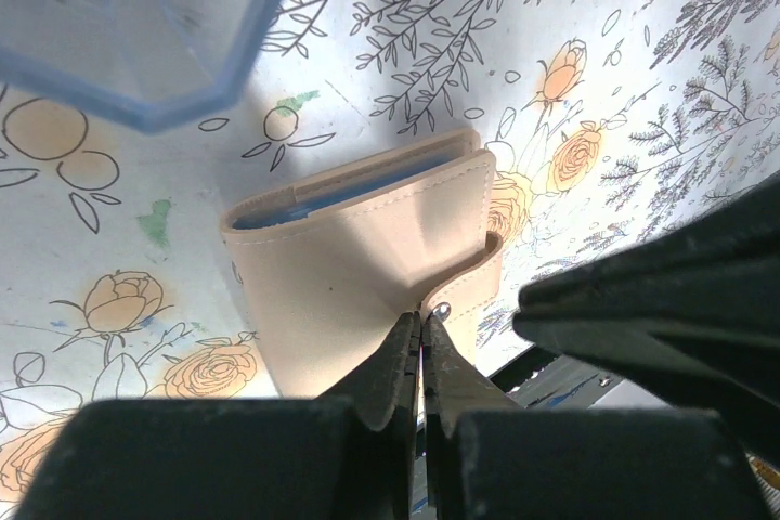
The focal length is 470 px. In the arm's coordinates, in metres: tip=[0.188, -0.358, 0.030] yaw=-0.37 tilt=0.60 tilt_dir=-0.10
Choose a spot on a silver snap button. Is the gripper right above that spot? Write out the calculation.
Silver snap button: pixel (444, 309)
Spot straight below the gripper: (387, 286)
Error right in the image ≈ 0.010 m
Error up in the image ≈ 0.001 m
Image right, in the arm's axes = (cos(yaw), sin(yaw)) = (cos(-0.37), sin(-0.37)) = (0.932, -0.362)
Image up, in the arm's axes = (-sin(yaw), cos(yaw)) = (0.362, 0.932)
Move = error right × image right + error up × image up = 0.010 × (0.932, -0.362) + 0.001 × (0.362, 0.932) = (0.010, -0.003) m
New position = tip + move = (0.188, -0.358) + (0.010, -0.003) = (0.198, -0.361) m
Length of the move = √(0.010² + (-0.003)²) = 0.010 m
Lined up (within 0.02 m)? 0.010 < 0.02, so yes
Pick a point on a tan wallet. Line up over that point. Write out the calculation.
Tan wallet: pixel (351, 260)
Spot straight below the gripper: (387, 286)
Error right in the image ≈ -0.018 m
Error up in the image ≈ 0.032 m
Image right, in the arm's axes = (cos(yaw), sin(yaw)) = (cos(-0.37), sin(-0.37)) = (0.932, -0.362)
Image up, in the arm's axes = (-sin(yaw), cos(yaw)) = (0.362, 0.932)
Move = error right × image right + error up × image up = -0.018 × (0.932, -0.362) + 0.032 × (0.362, 0.932) = (-0.005, 0.036) m
New position = tip + move = (0.188, -0.358) + (-0.005, 0.036) = (0.183, -0.322) m
Length of the move = √((-0.005)² + 0.036²) = 0.036 m
Lined up to begin with (within 0.02 m)? 0.036 ≥ 0.02, so no
